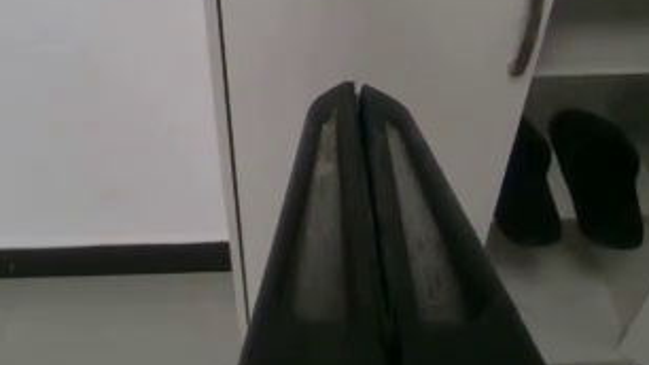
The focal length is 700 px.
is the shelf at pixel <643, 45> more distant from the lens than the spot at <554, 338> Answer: no
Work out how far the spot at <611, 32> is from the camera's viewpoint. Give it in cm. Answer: Looks like 77.3 cm.
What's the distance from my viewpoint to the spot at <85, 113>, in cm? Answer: Close to 102.8 cm.
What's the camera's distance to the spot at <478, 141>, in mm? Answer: Maybe 688 mm.
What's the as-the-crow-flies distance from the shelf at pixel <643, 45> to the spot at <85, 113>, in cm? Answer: About 75.7 cm, straight-line.
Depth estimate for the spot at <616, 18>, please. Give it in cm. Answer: 79.8 cm or so.
